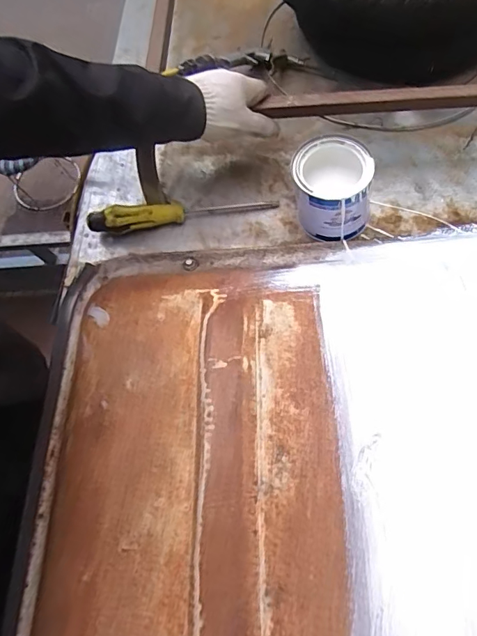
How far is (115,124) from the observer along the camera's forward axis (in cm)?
44.9

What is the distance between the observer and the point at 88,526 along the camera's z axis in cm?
42.4

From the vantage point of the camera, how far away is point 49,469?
1.650 ft

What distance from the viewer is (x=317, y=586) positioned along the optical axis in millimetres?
368

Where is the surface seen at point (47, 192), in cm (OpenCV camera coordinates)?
(-95.6, -67.2, 249.8)

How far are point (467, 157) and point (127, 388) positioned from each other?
1.630ft

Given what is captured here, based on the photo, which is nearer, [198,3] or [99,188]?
[99,188]

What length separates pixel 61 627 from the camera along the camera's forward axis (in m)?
0.410

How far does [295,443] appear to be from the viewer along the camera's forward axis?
1.334ft

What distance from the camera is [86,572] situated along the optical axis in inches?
16.20

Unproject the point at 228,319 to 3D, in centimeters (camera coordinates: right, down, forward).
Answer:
(-0.5, -0.3, 45.6)

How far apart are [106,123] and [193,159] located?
7.86 inches

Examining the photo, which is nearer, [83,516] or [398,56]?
[83,516]

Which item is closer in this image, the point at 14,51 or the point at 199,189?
the point at 14,51

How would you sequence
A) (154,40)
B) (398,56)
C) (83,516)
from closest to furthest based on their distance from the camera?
1. (83,516)
2. (398,56)
3. (154,40)

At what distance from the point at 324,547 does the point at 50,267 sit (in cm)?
135.4

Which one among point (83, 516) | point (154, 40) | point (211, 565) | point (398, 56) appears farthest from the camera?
point (154, 40)

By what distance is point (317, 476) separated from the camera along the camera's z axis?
15.50 inches

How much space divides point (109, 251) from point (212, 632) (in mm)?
403

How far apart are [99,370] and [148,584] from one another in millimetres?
185

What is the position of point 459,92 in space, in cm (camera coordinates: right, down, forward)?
(27.1, -27.8, 49.9)

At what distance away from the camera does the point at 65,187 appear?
248.8cm

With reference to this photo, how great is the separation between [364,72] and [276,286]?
1.308ft
